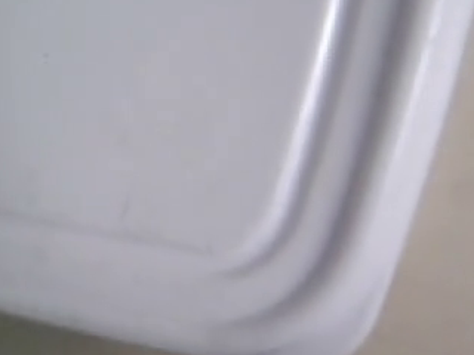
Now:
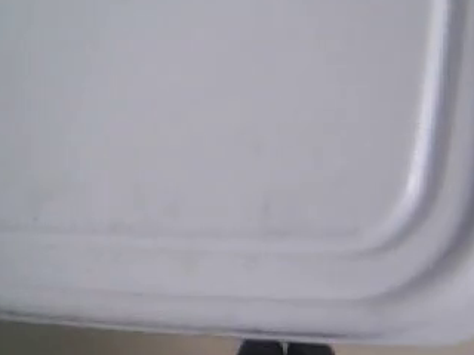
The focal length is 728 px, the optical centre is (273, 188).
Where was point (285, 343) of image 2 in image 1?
on the gripper
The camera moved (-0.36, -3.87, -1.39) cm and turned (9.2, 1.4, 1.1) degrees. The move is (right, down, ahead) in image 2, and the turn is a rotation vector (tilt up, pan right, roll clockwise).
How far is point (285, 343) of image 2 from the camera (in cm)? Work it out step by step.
Same point in image 1: it moves with the camera, so can't triangulate
Depth ~ 11.3 cm
